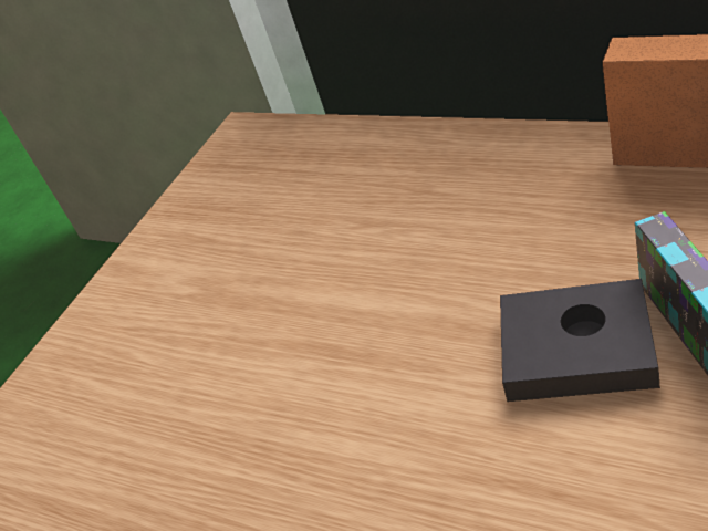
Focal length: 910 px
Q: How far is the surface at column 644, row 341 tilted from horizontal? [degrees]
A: ~0 deg
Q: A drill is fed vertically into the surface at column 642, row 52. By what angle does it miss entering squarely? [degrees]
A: ~0 deg
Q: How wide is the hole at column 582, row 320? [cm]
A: ~3.5 centimeters
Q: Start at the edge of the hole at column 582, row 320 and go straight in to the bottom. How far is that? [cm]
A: ~2.0 centimeters
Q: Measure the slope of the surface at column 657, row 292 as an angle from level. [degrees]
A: ~90 deg
